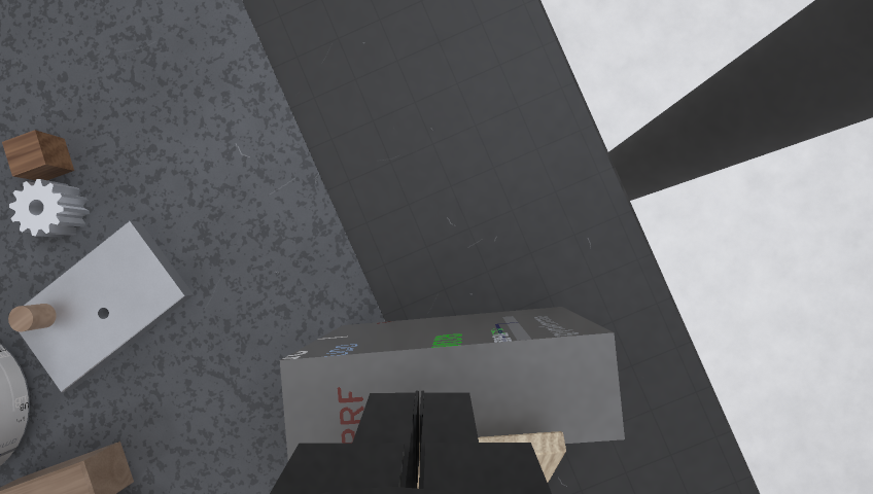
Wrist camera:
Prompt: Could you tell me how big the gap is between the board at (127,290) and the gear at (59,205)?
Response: About 1.8 centimetres

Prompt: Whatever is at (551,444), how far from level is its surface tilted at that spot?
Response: About 32 deg

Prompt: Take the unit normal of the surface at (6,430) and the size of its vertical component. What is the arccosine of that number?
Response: About 90 deg

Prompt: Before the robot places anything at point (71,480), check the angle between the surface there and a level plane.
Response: About 0 deg

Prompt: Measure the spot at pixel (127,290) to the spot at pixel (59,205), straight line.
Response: About 5.6 centimetres

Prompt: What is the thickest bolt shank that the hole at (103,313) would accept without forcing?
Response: About 0.6 centimetres

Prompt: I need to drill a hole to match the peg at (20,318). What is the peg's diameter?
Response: About 1.3 centimetres

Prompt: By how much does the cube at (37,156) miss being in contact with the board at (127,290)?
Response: About 4.7 centimetres

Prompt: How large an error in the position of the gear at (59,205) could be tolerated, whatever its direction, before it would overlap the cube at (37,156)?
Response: About 0.5 centimetres

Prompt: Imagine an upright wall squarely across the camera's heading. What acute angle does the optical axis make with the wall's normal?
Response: About 87 deg

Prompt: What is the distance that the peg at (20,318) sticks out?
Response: About 1.5 centimetres

